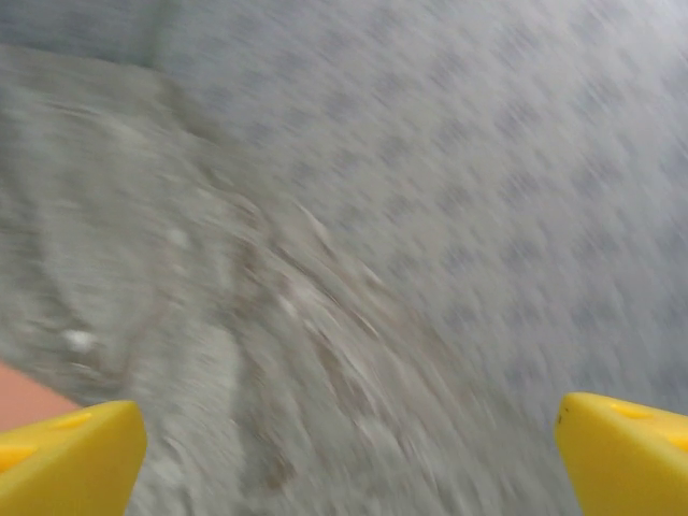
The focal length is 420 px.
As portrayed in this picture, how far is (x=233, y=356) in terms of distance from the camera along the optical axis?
16.15 inches

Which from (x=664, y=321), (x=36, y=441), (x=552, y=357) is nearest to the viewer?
(x=36, y=441)

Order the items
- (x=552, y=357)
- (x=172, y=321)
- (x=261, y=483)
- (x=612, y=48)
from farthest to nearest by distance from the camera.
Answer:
(x=552, y=357) → (x=612, y=48) → (x=172, y=321) → (x=261, y=483)

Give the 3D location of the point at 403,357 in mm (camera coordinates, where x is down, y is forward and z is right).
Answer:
(128, 542, 75)

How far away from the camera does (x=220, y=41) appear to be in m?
0.741

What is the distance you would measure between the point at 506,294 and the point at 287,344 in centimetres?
31.3

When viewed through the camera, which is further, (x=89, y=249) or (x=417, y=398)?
(x=417, y=398)

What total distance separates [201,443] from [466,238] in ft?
1.384

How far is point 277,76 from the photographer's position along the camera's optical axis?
0.694 m

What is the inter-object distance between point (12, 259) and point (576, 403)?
1.449ft

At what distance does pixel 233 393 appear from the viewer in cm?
37.9

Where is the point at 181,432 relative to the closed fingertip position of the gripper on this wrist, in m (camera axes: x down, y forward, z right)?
(0.103, 0.237, -0.131)

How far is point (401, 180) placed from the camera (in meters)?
0.621

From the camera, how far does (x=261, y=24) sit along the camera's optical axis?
0.689 m

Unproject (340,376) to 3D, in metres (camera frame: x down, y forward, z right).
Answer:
(0.130, 0.461, -0.006)

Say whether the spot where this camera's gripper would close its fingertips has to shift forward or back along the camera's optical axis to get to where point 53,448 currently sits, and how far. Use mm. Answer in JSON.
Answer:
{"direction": "back", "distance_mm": 24}

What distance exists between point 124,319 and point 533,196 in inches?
19.12

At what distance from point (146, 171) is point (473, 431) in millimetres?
535

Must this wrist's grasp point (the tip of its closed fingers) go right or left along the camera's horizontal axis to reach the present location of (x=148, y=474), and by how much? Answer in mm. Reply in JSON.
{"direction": "left", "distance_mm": 141}

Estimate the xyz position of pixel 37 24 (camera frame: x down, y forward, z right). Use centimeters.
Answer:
(-37.1, 65.8, -48.8)

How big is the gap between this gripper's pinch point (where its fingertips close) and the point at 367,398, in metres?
0.384

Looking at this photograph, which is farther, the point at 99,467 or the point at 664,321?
the point at 664,321

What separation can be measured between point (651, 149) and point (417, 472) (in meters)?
0.429

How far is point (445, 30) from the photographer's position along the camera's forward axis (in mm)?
542

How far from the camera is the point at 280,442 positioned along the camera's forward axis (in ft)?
1.204

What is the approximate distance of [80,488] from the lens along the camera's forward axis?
73mm

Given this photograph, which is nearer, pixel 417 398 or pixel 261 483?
pixel 261 483
